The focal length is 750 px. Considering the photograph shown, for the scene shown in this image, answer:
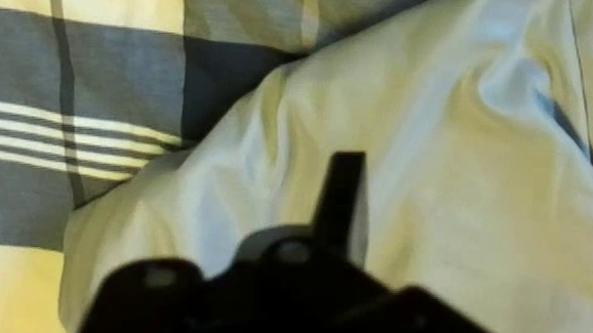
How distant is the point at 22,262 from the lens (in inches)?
21.36

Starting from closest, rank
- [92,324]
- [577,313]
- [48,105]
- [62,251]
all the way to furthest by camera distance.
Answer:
[92,324] < [577,313] < [48,105] < [62,251]

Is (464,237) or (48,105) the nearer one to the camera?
(464,237)

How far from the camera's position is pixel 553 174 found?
356 millimetres

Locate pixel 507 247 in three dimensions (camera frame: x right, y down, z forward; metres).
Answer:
(0.108, 0.042, 0.380)

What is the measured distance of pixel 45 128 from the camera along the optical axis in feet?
1.635

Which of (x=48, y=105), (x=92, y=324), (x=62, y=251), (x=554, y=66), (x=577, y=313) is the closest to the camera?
(x=92, y=324)

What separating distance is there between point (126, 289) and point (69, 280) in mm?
385

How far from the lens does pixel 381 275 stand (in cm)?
41.3

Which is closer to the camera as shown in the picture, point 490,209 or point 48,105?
point 490,209

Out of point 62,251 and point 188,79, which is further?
point 62,251

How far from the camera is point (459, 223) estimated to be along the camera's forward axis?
1.266 feet

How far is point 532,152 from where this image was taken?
35.5cm

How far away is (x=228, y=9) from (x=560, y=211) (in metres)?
0.209

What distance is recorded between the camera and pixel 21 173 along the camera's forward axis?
51.7 centimetres

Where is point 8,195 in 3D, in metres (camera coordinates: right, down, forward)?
(-0.182, 0.017, 0.527)

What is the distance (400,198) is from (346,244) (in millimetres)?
266

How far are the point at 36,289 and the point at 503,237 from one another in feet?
1.068

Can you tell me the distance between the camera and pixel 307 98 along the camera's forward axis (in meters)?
0.377

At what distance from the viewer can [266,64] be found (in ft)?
1.388

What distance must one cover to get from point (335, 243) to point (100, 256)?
1.126 ft

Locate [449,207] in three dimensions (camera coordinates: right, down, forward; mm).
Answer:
(79, 21, 385)

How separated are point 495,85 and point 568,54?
0.039 meters
